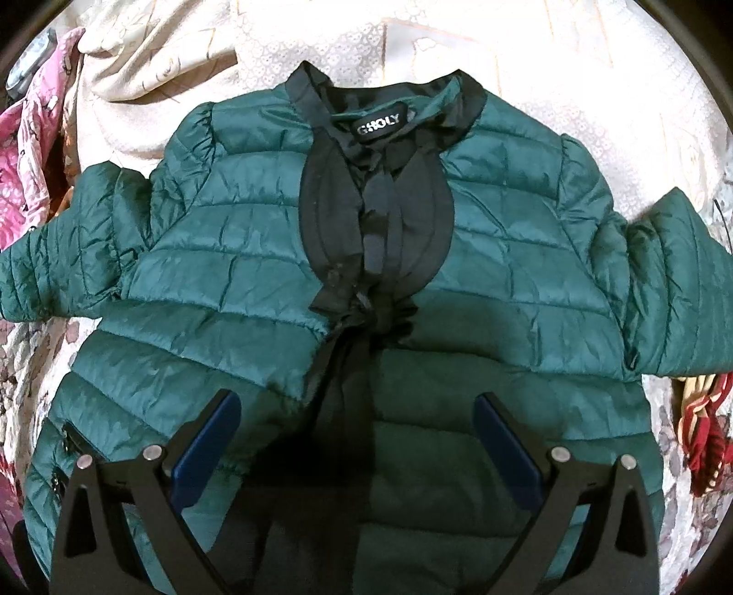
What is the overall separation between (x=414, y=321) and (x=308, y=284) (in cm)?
7.3

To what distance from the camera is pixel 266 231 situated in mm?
203

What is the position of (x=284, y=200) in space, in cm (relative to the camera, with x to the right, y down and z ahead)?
(-5.6, -9.1, 21.0)

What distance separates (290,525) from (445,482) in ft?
0.222

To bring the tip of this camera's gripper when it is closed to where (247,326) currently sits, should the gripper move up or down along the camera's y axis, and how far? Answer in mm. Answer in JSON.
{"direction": "up", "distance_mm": 29}

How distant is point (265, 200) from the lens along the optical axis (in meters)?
0.212

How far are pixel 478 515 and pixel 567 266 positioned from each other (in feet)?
0.577

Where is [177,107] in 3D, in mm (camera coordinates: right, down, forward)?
(-219, -257, 225)

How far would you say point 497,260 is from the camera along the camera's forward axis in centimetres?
18.0

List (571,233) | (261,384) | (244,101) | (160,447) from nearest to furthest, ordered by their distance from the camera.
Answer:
(160,447), (261,384), (571,233), (244,101)

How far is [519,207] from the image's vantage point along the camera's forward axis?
0.183m

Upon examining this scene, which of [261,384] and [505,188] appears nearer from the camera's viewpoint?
[261,384]

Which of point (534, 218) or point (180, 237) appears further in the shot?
point (180, 237)

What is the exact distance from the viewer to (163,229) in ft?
0.678

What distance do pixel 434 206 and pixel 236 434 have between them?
0.195 meters

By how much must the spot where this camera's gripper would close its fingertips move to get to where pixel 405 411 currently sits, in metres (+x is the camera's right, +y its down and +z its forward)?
(0.023, 0.009, -0.007)

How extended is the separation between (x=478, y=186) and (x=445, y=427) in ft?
0.593

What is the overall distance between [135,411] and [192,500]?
0.330 feet

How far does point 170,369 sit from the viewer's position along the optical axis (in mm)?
138

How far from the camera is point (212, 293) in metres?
0.183

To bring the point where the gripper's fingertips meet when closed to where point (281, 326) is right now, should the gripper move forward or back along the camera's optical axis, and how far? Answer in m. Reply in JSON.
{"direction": "forward", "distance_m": 0.036}

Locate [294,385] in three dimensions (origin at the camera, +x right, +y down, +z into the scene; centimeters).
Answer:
(-3.0, 3.7, 13.8)

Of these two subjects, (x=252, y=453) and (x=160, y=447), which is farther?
(x=252, y=453)

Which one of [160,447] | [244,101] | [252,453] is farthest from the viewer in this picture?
[244,101]

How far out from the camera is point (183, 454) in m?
0.063

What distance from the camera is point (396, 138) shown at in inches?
7.47

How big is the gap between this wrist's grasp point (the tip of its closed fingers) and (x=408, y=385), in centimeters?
2.6
